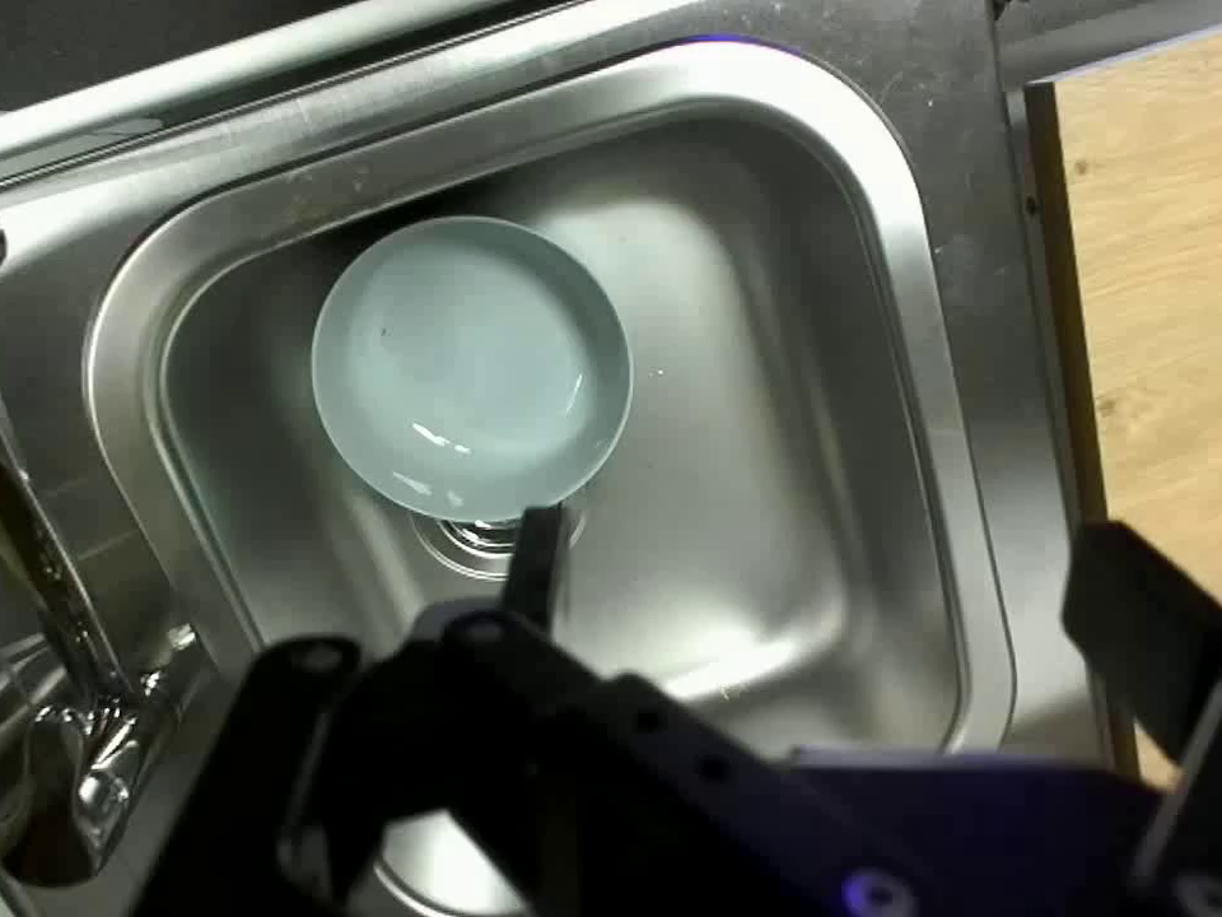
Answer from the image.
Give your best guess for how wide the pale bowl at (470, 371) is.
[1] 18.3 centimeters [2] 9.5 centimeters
[1]
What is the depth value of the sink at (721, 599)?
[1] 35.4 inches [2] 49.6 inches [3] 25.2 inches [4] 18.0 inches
[3]
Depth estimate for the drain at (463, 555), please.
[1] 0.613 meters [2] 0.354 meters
[1]
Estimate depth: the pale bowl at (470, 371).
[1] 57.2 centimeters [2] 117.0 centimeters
[1]
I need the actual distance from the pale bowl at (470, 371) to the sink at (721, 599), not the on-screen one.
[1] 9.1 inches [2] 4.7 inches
[1]
